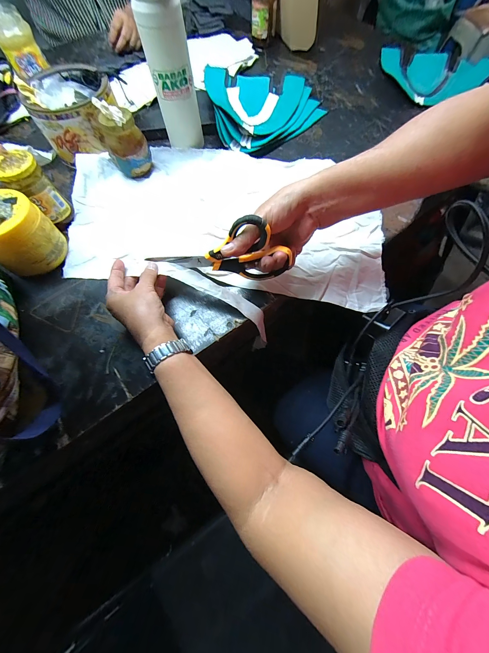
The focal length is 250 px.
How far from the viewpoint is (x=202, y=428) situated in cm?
24.7

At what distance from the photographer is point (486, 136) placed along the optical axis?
0.237 meters

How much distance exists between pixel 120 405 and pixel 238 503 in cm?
18.7

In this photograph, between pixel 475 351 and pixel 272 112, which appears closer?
pixel 475 351

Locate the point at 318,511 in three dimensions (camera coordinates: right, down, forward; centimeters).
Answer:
(5.7, 14.2, 18.9)

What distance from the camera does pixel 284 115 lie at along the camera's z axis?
51.1 cm

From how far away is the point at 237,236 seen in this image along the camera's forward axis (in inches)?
11.40

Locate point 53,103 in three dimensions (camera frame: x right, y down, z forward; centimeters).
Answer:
(-31.5, -36.7, 40.8)

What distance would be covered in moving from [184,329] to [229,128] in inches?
16.11

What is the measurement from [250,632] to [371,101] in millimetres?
1014

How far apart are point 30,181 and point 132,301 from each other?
0.273 m

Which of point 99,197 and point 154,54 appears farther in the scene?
point 99,197

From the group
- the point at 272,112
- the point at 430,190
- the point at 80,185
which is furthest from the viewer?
the point at 272,112

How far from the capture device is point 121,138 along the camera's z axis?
42.1cm

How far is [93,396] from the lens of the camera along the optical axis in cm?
31.7

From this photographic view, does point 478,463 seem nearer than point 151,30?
Yes

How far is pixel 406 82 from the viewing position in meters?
0.554

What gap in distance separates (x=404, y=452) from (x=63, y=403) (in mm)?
382

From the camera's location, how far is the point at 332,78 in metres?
0.593

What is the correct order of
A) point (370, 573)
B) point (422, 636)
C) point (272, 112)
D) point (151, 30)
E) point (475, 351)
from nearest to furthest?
point (422, 636)
point (370, 573)
point (475, 351)
point (151, 30)
point (272, 112)

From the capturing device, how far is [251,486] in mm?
222

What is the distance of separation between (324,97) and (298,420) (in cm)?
71.1

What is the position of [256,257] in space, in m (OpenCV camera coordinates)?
(0.015, -0.087, 0.310)
